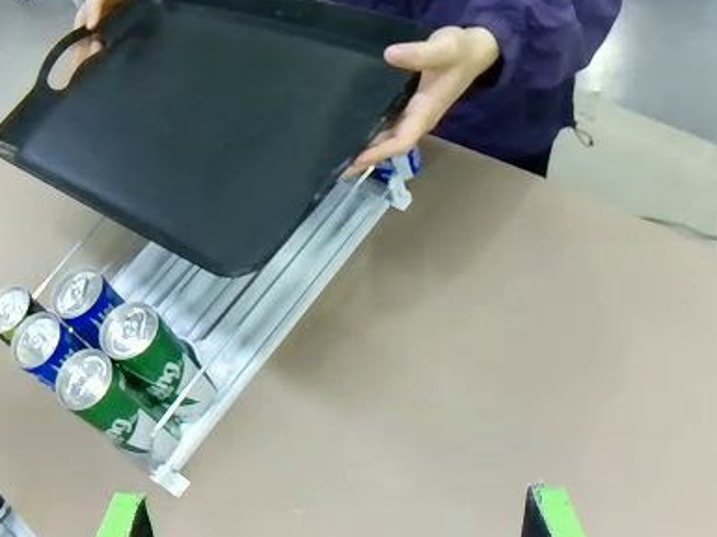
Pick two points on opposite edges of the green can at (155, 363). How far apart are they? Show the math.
Physical span ≈ 4.6 cm
Edges: (140, 379), (180, 339)
Span in the image = √((180 - 140)² + (379 - 339)²) = 57 px
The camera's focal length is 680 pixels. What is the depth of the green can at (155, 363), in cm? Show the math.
Depth = focal length · physical span / span in the image = 680 · 4.6 / 57 = 54.9 cm
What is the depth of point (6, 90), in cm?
260.8
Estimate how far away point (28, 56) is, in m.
2.716
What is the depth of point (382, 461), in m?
0.559
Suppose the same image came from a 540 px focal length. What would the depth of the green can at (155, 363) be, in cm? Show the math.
Depth = focal length · physical span / span in the image = 540 · 4.6 / 57 = 43.6 cm
